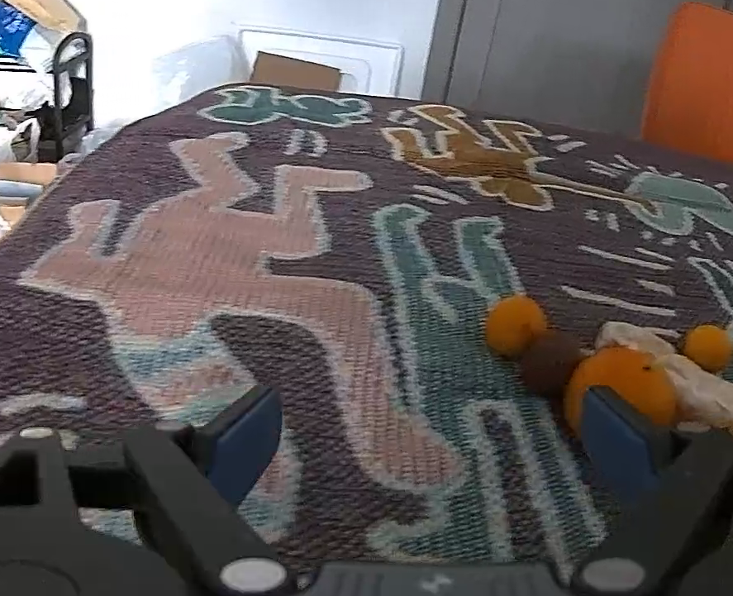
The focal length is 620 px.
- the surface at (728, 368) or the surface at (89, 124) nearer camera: the surface at (728, 368)
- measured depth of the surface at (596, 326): 27.5 centimeters
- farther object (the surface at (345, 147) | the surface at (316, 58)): the surface at (316, 58)
